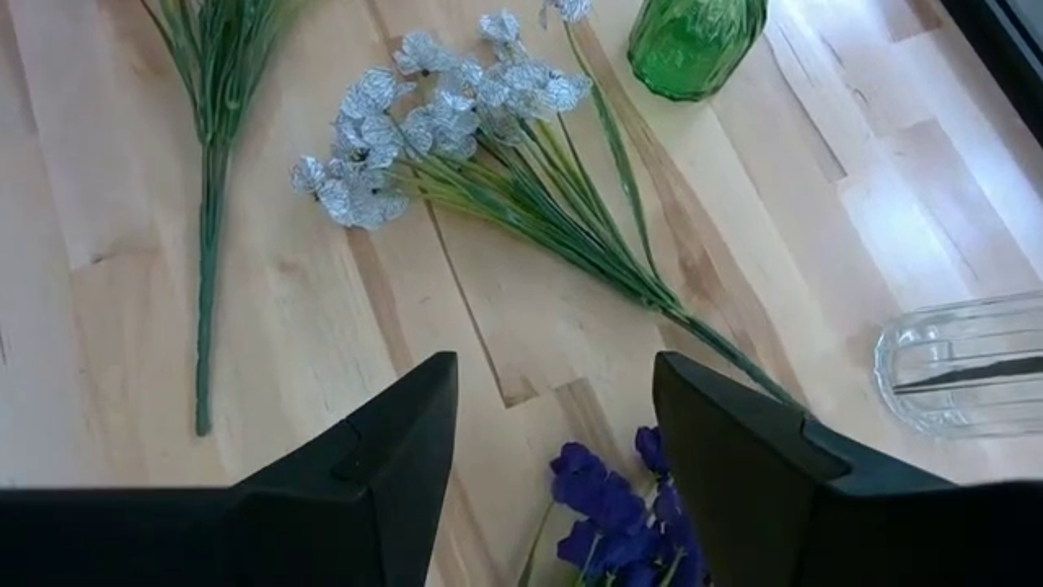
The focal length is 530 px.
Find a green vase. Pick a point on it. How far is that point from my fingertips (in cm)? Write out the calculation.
Where the fingertips would meet: at (569, 379), depth ≈ 10.9 cm
Green vase: at (693, 35), depth ≈ 27.0 cm
Forward = object depth - fingertip depth = 27.0 - 10.9 = 16.1 cm
Right of the fingertips ≈ 7.9 cm
Down from the fingertips ≈ -14.9 cm
Total distance = √(forward² + right² + down²) = √(16.1² + 7.9² + (-14.9)²) = 23.3 cm
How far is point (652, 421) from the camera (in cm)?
26.1
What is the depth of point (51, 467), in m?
0.235
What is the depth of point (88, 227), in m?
0.264
